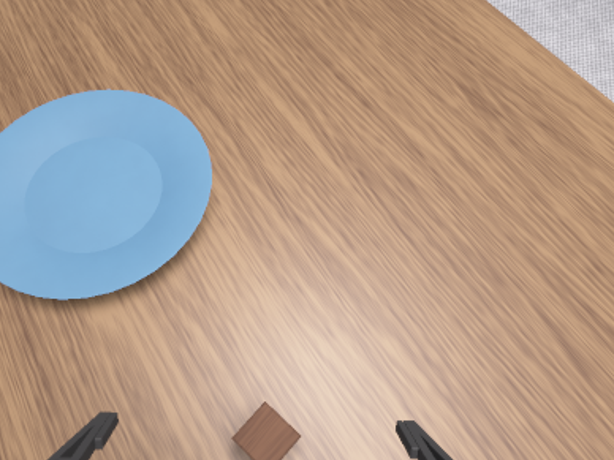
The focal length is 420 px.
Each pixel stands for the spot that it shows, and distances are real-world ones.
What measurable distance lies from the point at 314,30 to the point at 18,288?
1.246ft

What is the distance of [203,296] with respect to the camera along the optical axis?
1.046ft

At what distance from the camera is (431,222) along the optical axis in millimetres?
367

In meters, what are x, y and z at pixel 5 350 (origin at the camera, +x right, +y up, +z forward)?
(-0.228, -0.090, 0.285)

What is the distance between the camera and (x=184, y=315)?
310mm

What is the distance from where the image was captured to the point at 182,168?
0.365m

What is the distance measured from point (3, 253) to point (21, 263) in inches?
0.70

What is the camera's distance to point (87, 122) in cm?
38.6

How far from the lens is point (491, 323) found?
1.070 ft

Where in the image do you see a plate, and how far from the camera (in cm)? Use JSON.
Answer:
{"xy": [86, 195], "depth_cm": 35.3}

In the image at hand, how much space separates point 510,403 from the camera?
29.7 centimetres

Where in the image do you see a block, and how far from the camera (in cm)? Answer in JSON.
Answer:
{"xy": [266, 438], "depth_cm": 24.3}

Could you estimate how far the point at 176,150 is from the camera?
0.374 meters

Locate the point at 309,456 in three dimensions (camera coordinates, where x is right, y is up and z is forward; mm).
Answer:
(1, -152, 267)

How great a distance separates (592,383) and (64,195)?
0.435 metres
